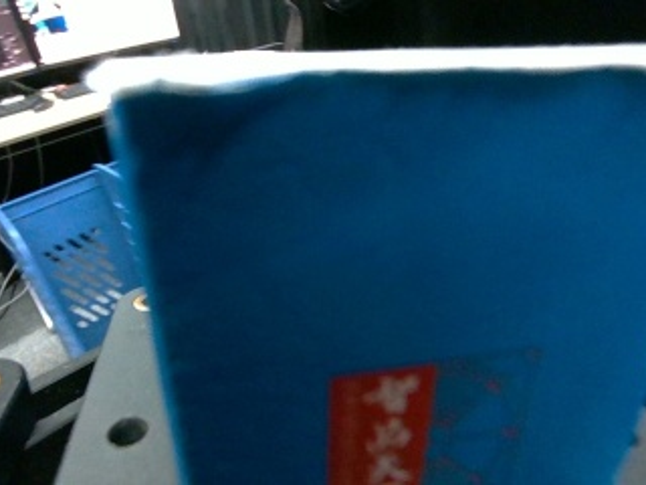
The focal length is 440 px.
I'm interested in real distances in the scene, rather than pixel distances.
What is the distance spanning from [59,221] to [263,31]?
253.2 cm

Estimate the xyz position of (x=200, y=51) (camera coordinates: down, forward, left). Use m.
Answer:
(-1.060, 2.373, 0.681)

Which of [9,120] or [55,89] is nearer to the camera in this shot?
[9,120]

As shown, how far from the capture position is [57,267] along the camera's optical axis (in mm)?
336

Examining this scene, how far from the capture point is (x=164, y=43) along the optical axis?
208.7cm

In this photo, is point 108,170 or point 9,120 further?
point 9,120

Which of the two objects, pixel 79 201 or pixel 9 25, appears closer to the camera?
pixel 79 201

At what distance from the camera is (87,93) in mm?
1611

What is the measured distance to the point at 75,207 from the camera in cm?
34.4

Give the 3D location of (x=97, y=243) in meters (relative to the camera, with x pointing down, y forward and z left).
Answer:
(0.001, 0.358, 0.193)

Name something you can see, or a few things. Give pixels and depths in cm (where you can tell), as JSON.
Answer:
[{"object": "blue cover", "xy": [420, 281]}, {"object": "rack", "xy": [71, 263], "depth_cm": 34.4}]

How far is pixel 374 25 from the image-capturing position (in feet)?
4.580

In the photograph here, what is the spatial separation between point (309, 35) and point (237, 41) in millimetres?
1238

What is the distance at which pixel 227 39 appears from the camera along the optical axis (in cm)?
245.0

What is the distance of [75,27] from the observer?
64.74 inches

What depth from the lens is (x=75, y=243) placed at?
0.346m

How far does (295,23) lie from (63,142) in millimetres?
1191

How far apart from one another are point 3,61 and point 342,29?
124.0cm
